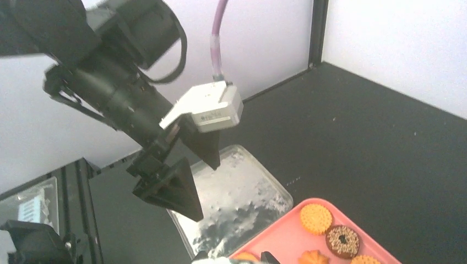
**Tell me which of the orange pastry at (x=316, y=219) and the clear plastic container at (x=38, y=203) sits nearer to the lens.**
orange pastry

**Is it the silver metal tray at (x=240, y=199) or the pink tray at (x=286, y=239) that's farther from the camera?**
silver metal tray

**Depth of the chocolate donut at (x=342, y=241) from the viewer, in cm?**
32.5

